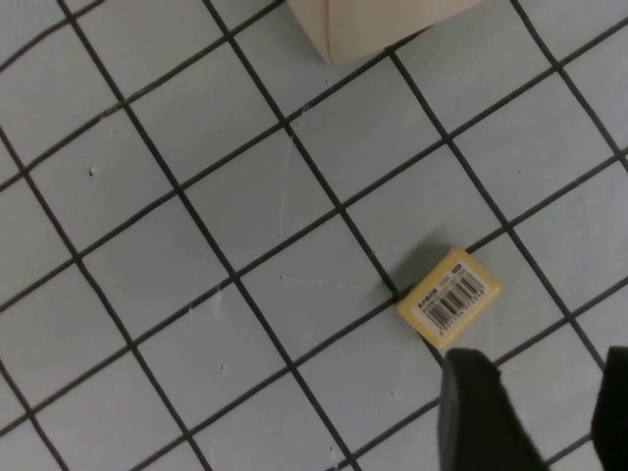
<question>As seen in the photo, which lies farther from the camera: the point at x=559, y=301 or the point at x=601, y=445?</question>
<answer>The point at x=559, y=301, it's more distant.</answer>
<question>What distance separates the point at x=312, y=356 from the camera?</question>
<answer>It's about 0.284 m away.</answer>
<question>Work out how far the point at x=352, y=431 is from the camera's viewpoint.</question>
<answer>About 0.281 m from the camera.</answer>
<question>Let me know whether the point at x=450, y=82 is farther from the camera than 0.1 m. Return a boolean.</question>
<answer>true</answer>
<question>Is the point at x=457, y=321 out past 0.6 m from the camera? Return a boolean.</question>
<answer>false</answer>
